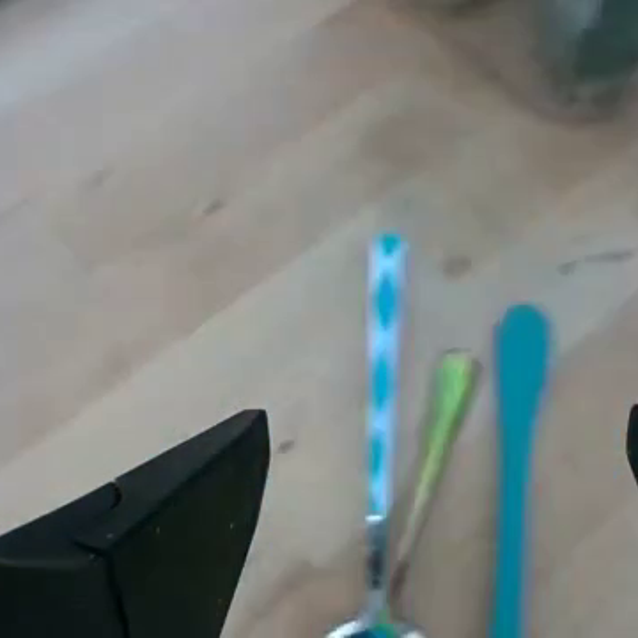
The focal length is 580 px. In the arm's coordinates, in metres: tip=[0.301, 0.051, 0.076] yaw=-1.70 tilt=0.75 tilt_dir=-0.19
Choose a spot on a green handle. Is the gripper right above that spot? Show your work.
Green handle: at (436, 427)
Going straight down, the gripper lands at: (409, 484)
Offset right in the picture ≈ 0.010 m
Offset up in the picture ≈ 0.018 m
Picture right, in the arm's axes = (cos(yaw), sin(yaw)) = (cos(-1.70), sin(-1.70)) = (-0.129, -0.992)
Picture up, in the arm's axes = (-sin(yaw), cos(yaw)) = (0.992, -0.129)
Move = offset right × picture right + offset up × picture up = 0.010 × (-0.129, -0.992) + 0.018 × (0.992, -0.129) = (0.017, -0.012) m
Target = tip + move = (0.301, 0.051) + (0.017, -0.012) = (0.318, 0.039) m
Length of the move = √(0.017² + (-0.012)²) = 0.021 m
Lined up (within 0.02 m)? 0.021 ≥ 0.02, so no
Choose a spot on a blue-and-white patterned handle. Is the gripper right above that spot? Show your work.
Blue-and-white patterned handle: at (383, 353)
Going straight down, the gripper lands at: (409, 484)
Offset right in the picture ≈ -0.008 m
Offset up in the picture ≈ 0.044 m
Picture right, in the arm's axes = (cos(yaw), sin(yaw)) = (cos(-1.70), sin(-1.70)) = (-0.129, -0.992)
Picture up, in the arm's axes = (-sin(yaw), cos(yaw)) = (0.992, -0.129)
Move = offset right × picture right + offset up × picture up = -0.008 × (-0.129, -0.992) + 0.044 × (0.992, -0.129) = (0.045, 0.002) m
Target = tip + move = (0.301, 0.051) + (0.045, 0.002) = (0.346, 0.053) m
Length of the move = √(0.045² + 0.002²) = 0.045 m
Lined up (within 0.02 m)? 0.045 ≥ 0.02, so no
